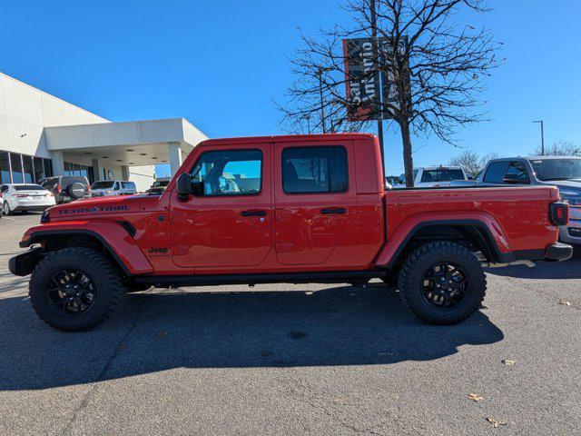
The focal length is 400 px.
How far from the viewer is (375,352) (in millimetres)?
3547

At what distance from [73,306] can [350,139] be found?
11.2ft

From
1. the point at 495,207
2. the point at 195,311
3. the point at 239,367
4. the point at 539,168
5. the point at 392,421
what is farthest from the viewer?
the point at 539,168

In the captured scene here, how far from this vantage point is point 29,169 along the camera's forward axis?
24.1 meters

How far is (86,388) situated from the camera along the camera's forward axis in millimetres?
3041

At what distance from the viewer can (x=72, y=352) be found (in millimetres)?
3658

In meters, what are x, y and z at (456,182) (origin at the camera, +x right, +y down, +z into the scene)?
(4.48, -0.97, 10.80)

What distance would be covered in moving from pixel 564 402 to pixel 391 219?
6.58 ft

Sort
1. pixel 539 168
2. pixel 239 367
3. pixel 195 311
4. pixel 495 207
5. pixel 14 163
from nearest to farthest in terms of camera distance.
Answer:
pixel 239 367
pixel 495 207
pixel 195 311
pixel 539 168
pixel 14 163

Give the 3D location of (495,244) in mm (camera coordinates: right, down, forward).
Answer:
(2073, 271, 4043)

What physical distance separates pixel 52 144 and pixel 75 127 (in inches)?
75.7

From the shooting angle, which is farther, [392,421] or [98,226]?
[98,226]

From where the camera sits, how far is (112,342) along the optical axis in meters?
3.86

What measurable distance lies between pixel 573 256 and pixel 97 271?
7.88 m

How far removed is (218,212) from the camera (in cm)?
403

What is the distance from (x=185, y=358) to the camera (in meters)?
3.52

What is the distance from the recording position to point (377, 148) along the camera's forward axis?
4.22 metres

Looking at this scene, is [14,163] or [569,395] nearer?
[569,395]

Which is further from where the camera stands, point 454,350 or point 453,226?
point 453,226

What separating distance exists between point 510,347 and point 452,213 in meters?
1.34

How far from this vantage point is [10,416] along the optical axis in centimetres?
270

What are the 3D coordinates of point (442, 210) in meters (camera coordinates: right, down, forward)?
(1.54, -0.08, 4.04)

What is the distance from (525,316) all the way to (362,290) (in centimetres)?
194
